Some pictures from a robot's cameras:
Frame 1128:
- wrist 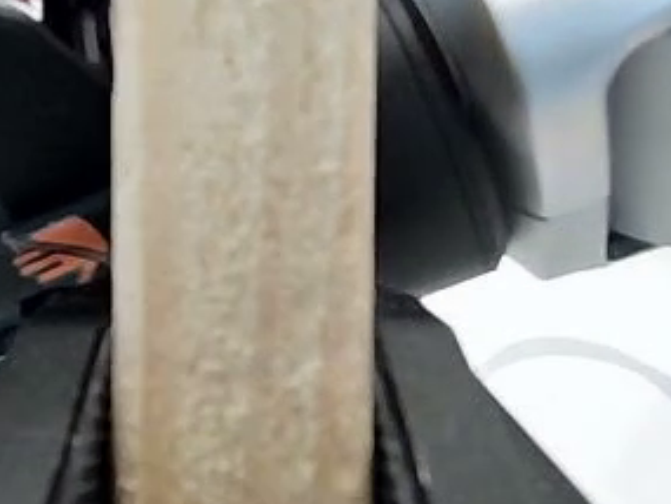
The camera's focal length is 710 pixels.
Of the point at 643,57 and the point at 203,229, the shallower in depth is the point at 203,229.
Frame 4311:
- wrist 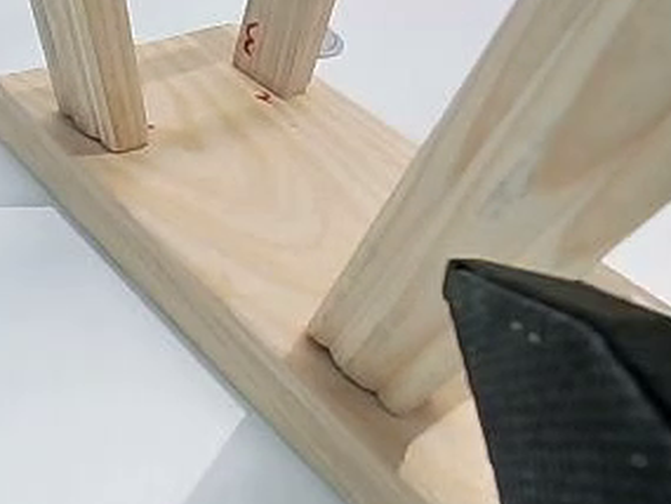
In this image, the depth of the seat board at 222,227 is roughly 244 mm.
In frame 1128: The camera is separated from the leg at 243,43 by 65 mm.
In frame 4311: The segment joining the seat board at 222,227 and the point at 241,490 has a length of 90 mm.
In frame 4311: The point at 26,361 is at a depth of 200 mm.
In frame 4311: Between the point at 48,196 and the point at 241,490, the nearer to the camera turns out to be the point at 241,490.
